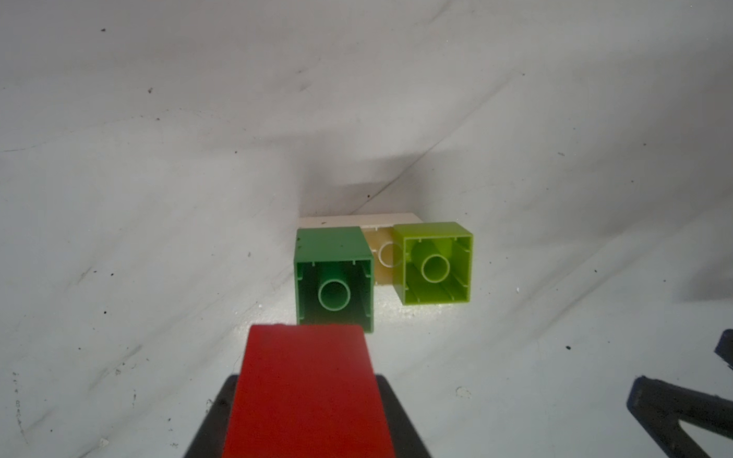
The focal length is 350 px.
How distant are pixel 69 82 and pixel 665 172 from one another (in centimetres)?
31.6

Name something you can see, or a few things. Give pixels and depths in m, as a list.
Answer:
- cream-white brick (360, 220): 0.188 m
- red lego brick (310, 414): 0.074 m
- lime brick (437, 263): 0.170 m
- dark green brick (334, 280): 0.141 m

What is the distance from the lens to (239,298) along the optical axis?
0.197 metres

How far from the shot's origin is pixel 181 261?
0.608 ft

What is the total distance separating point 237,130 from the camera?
170mm

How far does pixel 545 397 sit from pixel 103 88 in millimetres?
305

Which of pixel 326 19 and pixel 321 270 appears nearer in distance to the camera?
pixel 321 270

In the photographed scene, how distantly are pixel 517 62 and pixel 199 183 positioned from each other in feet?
0.568

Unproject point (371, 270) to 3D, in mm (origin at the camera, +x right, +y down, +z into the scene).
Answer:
(0, 15, 144)

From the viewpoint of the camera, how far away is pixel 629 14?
18.8cm

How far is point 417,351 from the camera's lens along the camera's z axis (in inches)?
8.84

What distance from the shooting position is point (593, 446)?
0.265 metres

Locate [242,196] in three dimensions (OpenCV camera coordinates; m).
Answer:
(-0.068, -0.017, 0.180)

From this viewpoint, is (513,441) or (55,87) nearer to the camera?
(55,87)

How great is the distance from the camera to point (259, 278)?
195 millimetres

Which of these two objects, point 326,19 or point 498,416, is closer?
point 326,19

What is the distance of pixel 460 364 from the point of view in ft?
0.760

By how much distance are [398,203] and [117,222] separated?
15.4cm
